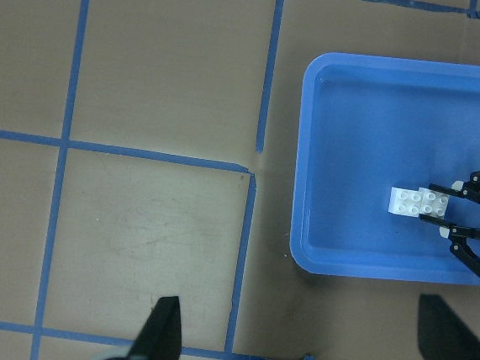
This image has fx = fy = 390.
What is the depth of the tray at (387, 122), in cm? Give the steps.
Physical size ≈ 26.1 cm
Opposite edges: (404, 279), (423, 61)
Apparent size = sqrt((423 - 404)^2 + (279 - 61)^2) = 219 px
Depth = focal length * physical size / apparent size = 390 * 26.1 / 219 = 46.5 cm
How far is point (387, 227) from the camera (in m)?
0.497
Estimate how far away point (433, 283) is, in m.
0.502
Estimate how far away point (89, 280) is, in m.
0.488
